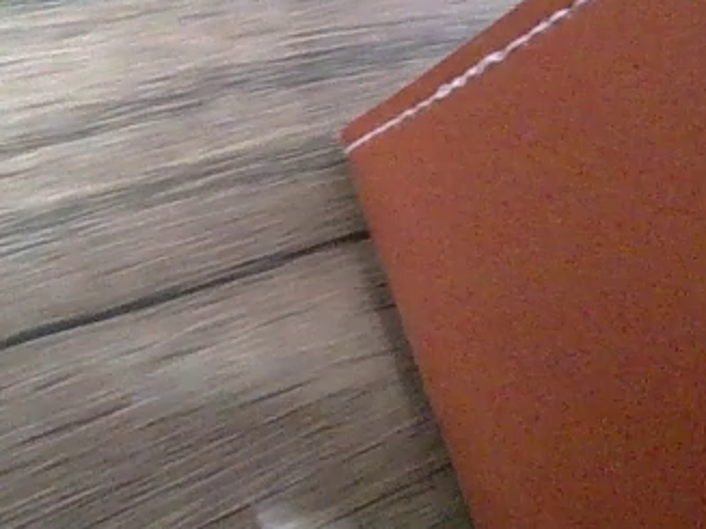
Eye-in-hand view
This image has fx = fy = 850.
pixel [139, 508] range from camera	0.093 meters
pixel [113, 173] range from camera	0.096 meters
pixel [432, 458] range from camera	0.108 meters
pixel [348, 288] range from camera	0.106 meters
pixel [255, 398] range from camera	0.100 meters
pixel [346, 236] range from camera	0.107 meters
